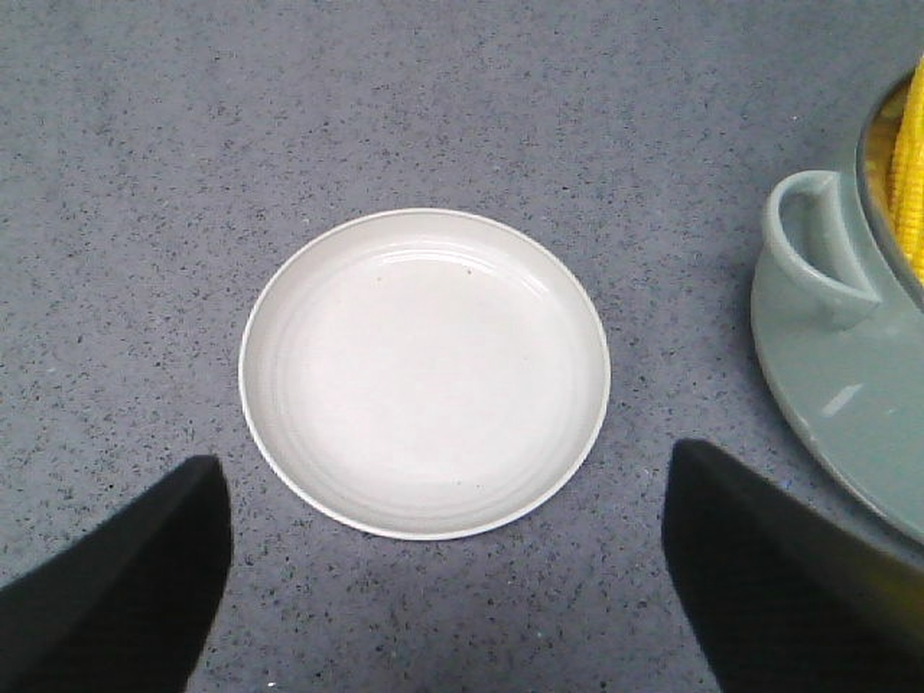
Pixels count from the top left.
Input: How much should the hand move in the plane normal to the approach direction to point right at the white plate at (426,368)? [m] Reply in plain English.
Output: To line the gripper up with the white plate at (426,368) in its own frame, it should move 0.007 metres left and 0.102 metres down.
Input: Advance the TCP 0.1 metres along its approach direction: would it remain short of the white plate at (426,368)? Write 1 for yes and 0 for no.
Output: 1
